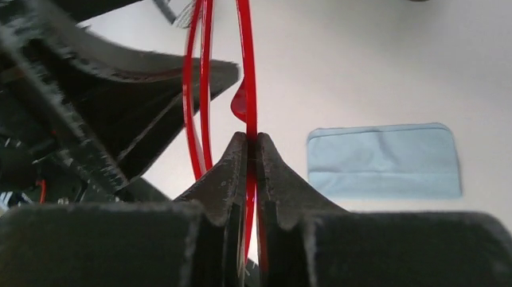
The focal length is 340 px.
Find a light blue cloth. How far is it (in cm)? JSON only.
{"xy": [385, 162], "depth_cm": 32.4}
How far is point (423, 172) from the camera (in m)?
0.312
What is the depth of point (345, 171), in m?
0.336
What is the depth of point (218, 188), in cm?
8.6
